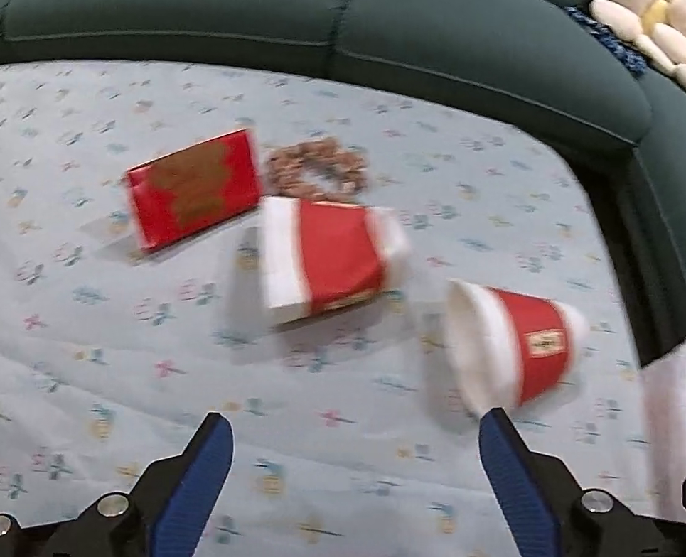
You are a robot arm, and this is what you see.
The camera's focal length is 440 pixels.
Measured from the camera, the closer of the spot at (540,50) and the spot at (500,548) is the spot at (500,548).
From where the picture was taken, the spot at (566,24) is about 811 millimetres away.
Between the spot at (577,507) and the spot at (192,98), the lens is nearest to the spot at (577,507).
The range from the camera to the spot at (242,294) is 263 millimetres.
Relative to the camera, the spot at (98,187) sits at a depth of 285 millimetres.
